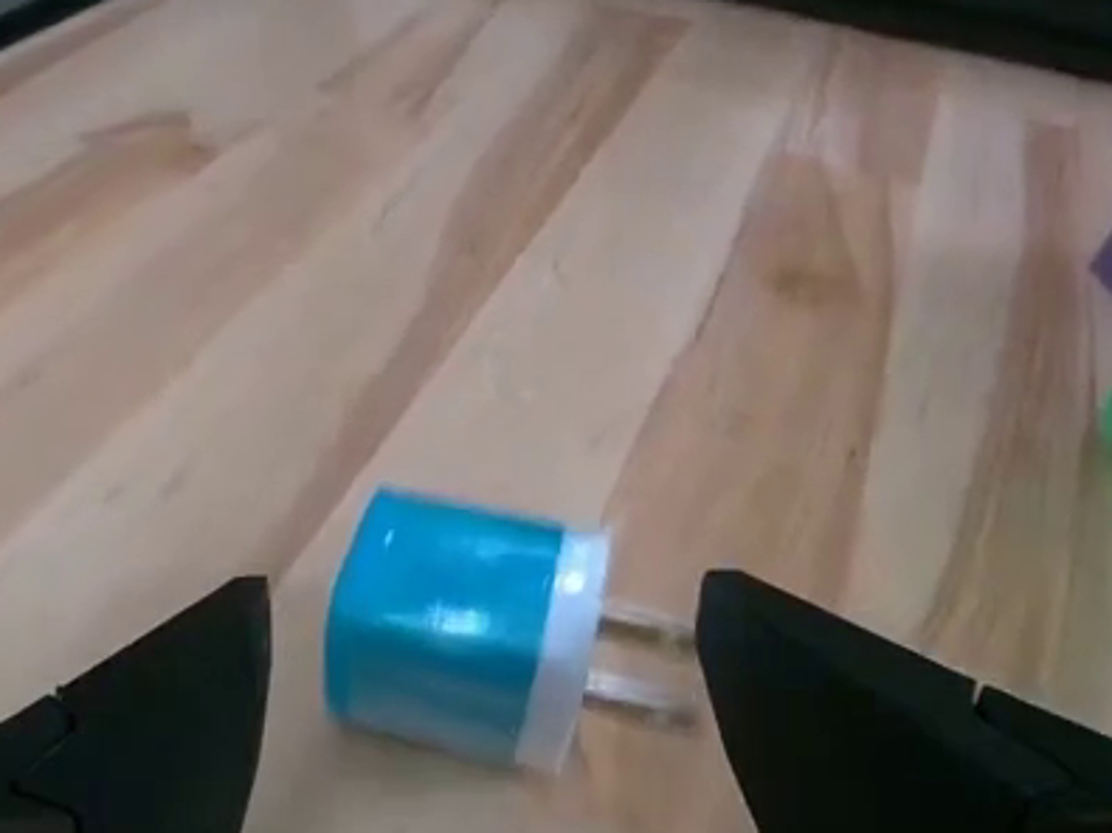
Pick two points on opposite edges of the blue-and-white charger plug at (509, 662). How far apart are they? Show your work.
Physical size ≈ 3.4 cm
Edges: (490, 759), (538, 519)
Size in the image = √((538 - 490)² + (759 - 519)²) = 245 px
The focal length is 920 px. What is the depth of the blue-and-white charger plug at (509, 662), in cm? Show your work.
Distance = focal length · physical size / size in the image = 920 · 3.4 / 245 = 12.8 cm
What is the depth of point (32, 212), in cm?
22.8
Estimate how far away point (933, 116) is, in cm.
28.8
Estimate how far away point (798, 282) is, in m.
0.221
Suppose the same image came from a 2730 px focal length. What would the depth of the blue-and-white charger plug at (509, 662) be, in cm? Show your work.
Distance = focal length · physical size / size in the image = 2730 · 3.4 / 245 = 37.9 cm
